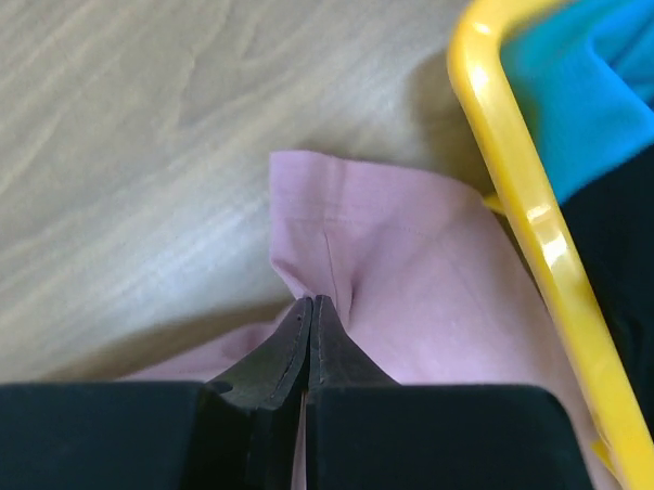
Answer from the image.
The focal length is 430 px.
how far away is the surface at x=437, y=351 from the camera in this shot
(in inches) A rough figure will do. 8 in
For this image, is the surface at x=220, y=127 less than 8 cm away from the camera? no
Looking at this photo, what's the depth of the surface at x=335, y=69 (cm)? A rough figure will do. 18 cm
